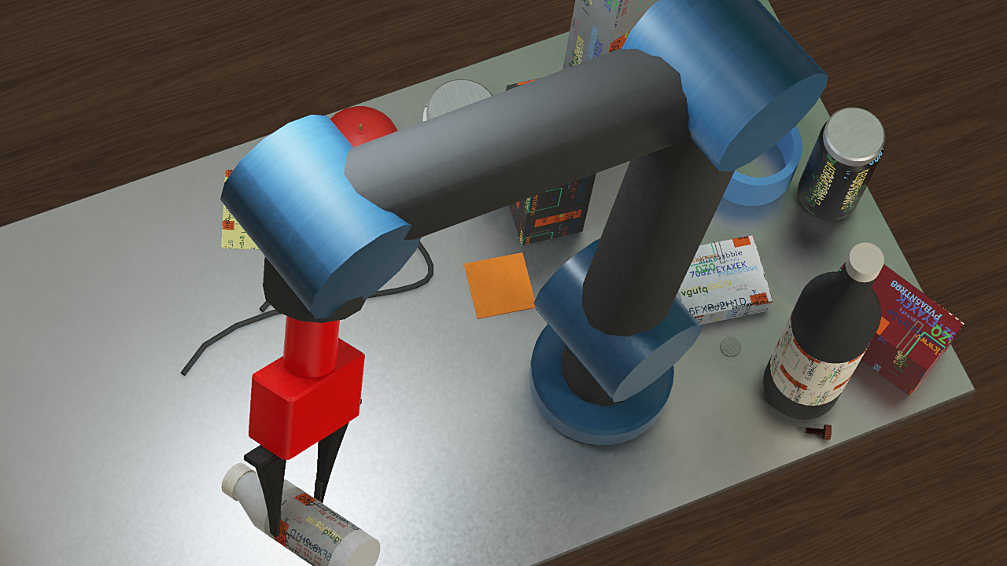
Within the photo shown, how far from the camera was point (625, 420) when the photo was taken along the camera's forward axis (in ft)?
7.142

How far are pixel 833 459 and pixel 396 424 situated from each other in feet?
2.770

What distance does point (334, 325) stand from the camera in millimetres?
1776

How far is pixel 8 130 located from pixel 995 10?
52.52 inches

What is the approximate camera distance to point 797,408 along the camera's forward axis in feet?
7.225

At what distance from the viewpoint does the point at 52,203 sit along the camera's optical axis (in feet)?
9.612

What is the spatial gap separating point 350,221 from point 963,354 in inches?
56.83

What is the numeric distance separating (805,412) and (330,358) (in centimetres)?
59.9

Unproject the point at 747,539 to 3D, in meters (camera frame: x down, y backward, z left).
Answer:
(0.315, -2.813, -0.299)

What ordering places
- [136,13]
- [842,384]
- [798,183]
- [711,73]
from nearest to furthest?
[711,73], [842,384], [798,183], [136,13]

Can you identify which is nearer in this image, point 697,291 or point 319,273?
point 319,273

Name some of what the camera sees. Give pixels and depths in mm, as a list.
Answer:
- bottle [303,523]: 1878 mm
- bolt [823,431]: 2213 mm

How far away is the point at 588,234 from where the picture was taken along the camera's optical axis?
2.290 meters

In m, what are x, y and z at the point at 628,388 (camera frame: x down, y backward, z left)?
(0.095, -2.069, -0.112)

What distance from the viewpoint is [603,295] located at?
6.512 ft

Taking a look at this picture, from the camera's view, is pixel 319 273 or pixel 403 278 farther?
pixel 403 278

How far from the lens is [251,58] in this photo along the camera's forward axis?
9.944 feet

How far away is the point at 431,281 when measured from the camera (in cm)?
225.8
